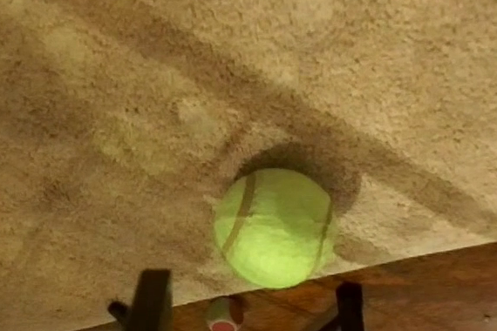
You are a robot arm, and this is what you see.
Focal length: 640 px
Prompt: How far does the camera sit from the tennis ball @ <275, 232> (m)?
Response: Approximately 0.306 m.

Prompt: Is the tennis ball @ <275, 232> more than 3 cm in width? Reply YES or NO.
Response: YES

